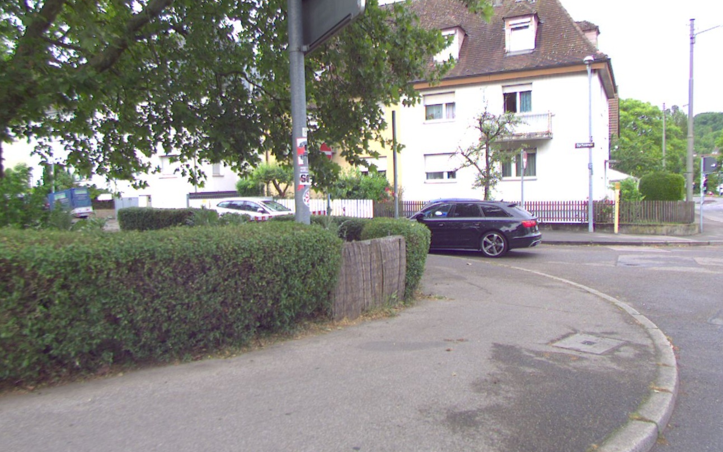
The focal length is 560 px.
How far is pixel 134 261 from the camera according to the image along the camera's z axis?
13.1 feet

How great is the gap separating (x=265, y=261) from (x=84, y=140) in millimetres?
9249

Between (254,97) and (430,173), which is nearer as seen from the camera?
(254,97)

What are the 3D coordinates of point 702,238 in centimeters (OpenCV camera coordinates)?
(1106, 39, 1915)

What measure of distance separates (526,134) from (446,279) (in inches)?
668

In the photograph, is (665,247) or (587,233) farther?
(587,233)

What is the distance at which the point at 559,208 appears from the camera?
71.4ft

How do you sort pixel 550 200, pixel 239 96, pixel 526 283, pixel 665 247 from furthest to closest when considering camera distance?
pixel 550 200
pixel 665 247
pixel 239 96
pixel 526 283

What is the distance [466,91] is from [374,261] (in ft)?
71.2

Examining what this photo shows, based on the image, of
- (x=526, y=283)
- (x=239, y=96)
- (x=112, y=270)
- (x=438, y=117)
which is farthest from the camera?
(x=438, y=117)

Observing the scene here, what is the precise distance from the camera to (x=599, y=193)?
81.1 feet

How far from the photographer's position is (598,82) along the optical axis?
24380mm

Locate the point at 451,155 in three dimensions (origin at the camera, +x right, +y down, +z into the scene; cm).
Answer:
(436, -330, 2748)

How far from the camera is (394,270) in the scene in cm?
690

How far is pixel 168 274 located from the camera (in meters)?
4.14

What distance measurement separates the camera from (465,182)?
27.1 metres

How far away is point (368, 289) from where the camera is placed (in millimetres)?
6549

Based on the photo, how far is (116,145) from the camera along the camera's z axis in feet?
37.1

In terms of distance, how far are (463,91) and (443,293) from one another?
803 inches

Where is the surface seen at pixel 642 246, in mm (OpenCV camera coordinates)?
(8468, 580, 17635)

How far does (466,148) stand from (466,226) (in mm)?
12662

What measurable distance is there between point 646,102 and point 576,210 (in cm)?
5536

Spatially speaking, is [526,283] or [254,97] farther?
[254,97]
